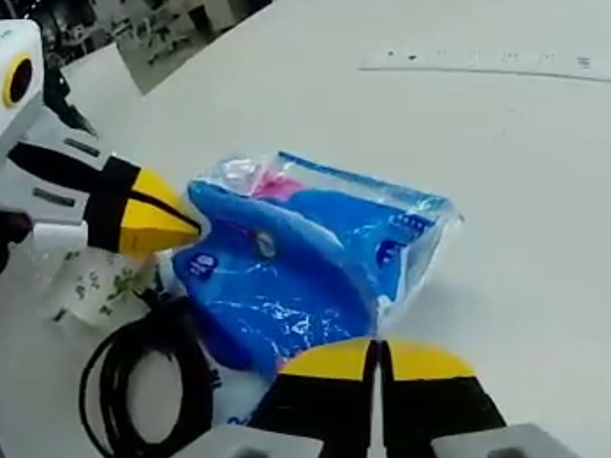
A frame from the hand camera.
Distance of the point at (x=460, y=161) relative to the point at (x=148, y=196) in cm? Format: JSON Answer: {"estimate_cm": 21.5}
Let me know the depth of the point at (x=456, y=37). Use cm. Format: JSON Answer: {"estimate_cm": 38.8}
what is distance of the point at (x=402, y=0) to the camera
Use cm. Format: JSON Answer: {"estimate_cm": 54.8}
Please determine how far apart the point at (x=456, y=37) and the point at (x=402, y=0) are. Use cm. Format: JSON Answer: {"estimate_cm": 22.9}
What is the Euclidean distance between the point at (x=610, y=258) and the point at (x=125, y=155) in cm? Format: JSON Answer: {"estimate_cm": 55.0}
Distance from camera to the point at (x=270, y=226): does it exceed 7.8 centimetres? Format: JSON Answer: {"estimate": true}
